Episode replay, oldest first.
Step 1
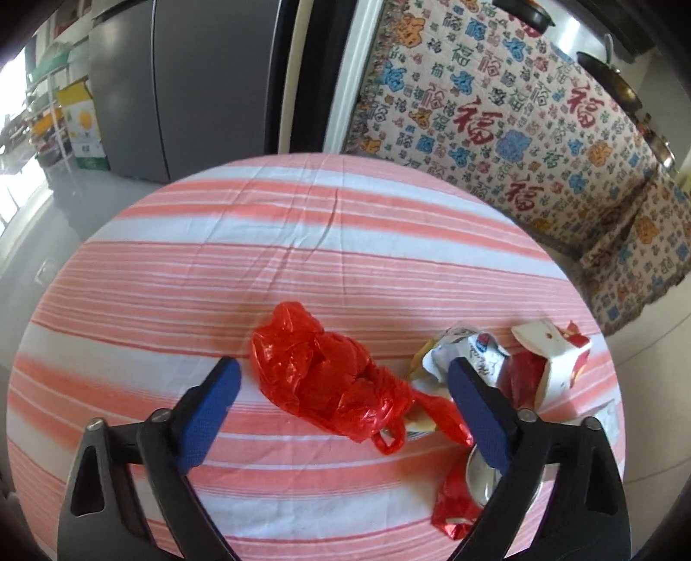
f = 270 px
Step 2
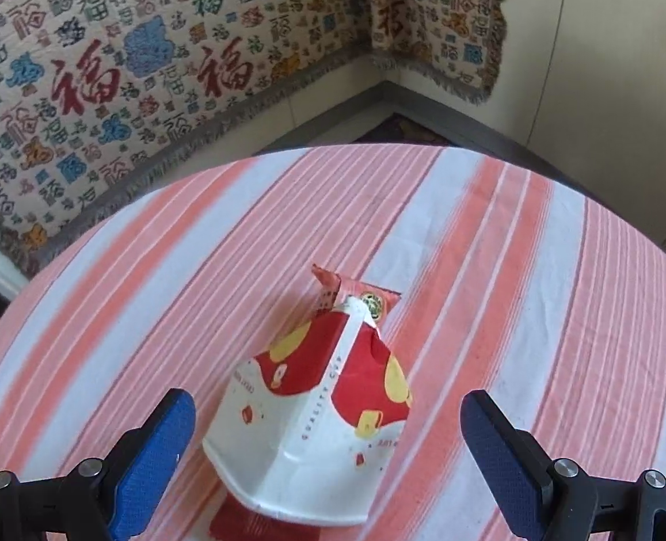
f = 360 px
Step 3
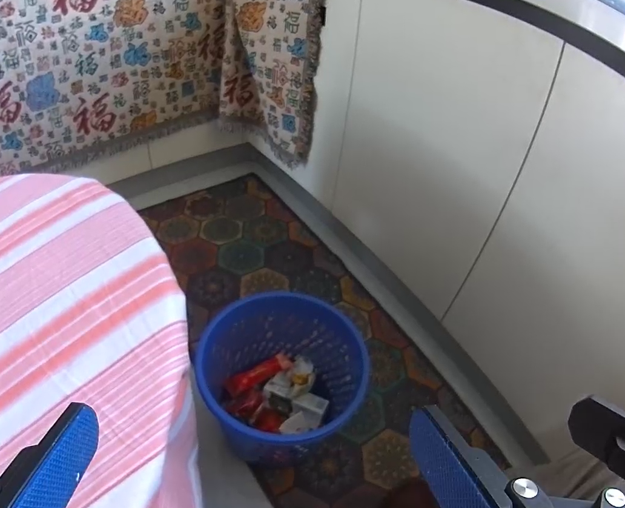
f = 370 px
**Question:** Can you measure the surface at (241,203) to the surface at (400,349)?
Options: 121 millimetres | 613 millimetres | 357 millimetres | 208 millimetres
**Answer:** 613 millimetres

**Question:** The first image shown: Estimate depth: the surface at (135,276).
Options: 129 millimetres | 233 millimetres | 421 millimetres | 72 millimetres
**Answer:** 129 millimetres

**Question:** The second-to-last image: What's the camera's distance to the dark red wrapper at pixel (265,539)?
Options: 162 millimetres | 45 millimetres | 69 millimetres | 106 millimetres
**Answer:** 106 millimetres

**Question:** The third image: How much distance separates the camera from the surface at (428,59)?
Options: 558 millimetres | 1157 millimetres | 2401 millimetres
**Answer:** 558 millimetres

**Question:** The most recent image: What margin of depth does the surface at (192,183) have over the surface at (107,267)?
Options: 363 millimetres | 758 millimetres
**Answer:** 758 millimetres

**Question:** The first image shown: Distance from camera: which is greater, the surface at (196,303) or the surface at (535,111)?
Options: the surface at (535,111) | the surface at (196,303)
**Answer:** the surface at (535,111)

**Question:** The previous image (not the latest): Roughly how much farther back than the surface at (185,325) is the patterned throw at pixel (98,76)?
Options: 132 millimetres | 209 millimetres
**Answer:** 209 millimetres

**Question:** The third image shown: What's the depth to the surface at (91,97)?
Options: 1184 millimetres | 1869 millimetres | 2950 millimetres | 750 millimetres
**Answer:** 750 millimetres

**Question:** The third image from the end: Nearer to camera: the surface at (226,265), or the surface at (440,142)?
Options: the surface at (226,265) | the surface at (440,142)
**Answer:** the surface at (226,265)

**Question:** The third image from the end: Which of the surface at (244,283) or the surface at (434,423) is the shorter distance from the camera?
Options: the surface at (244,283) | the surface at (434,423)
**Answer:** the surface at (434,423)

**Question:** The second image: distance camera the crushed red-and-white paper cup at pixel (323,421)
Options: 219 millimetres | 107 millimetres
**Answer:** 107 millimetres

